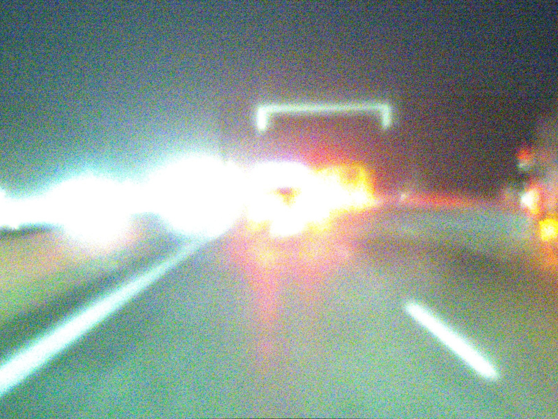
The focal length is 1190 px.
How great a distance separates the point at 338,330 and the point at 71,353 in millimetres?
2928

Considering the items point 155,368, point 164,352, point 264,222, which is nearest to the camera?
point 155,368

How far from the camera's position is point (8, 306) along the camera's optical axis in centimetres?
1352

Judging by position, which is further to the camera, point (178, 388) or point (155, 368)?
point (155, 368)

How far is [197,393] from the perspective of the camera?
8714 mm

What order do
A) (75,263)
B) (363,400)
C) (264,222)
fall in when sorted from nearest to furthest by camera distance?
(363,400), (75,263), (264,222)

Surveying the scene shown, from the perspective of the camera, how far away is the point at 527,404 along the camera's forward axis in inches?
332

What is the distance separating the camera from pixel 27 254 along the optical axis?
15.6m

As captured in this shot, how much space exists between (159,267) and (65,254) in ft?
15.0

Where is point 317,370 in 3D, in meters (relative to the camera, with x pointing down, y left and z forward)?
(1.31, -0.32, 9.82)

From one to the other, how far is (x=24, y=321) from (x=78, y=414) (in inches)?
223

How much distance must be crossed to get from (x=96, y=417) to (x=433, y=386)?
2.75m

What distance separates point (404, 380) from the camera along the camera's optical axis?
9.32m

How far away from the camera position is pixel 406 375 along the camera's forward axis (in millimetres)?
9610

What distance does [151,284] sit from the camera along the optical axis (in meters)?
19.0

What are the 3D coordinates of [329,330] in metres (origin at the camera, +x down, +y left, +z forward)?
(1.25, -0.52, 12.39)

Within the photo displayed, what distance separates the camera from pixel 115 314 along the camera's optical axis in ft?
47.4

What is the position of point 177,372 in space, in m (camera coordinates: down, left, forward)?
(1.30, 0.81, 9.63)

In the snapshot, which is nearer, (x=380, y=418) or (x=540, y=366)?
(x=380, y=418)

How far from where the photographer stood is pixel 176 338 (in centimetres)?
1177

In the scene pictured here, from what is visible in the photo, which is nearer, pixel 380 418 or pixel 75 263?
pixel 380 418

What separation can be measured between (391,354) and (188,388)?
2602 mm

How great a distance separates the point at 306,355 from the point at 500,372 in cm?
176
